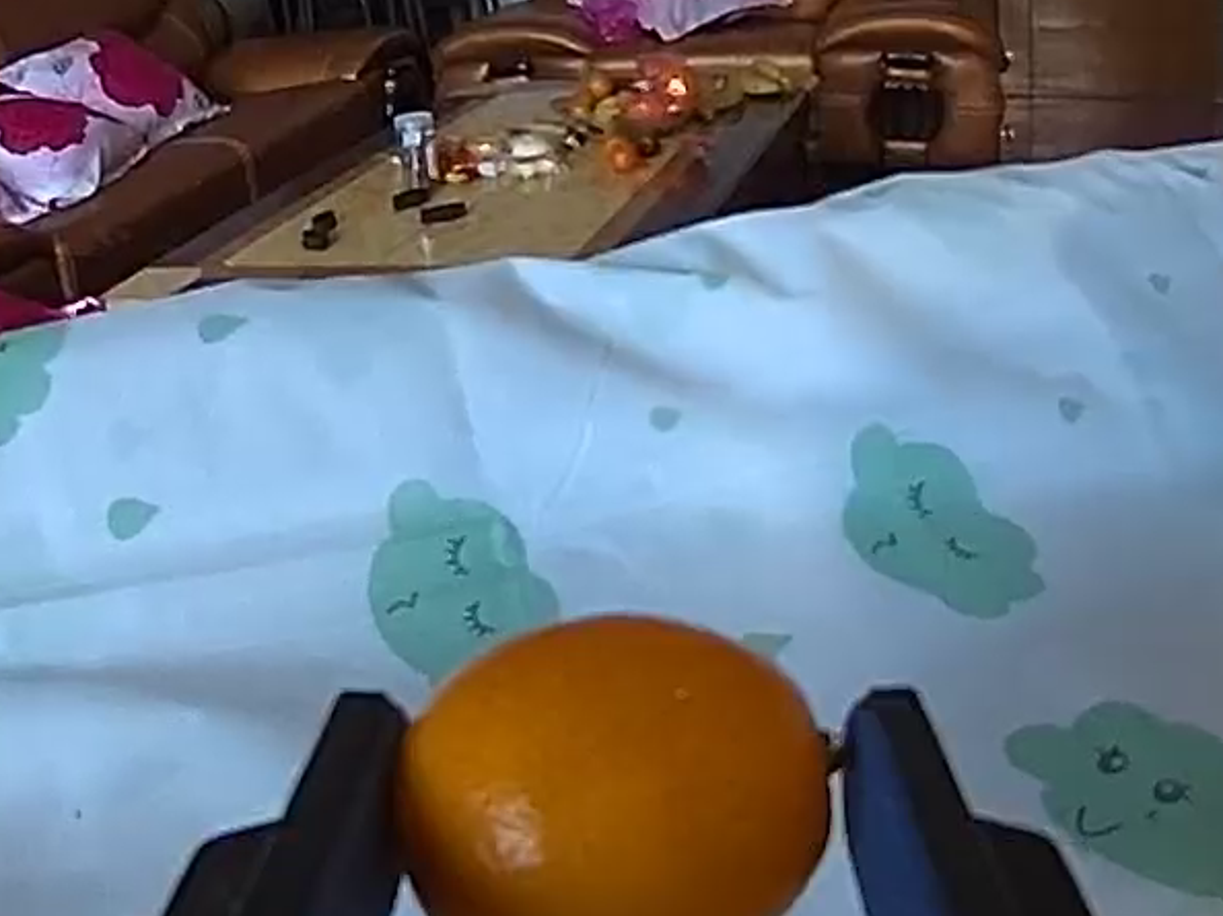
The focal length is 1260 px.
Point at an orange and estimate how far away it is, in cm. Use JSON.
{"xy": [620, 785], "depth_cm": 10.0}
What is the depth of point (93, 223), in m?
2.233
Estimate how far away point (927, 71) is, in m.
3.065
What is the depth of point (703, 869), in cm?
9.9
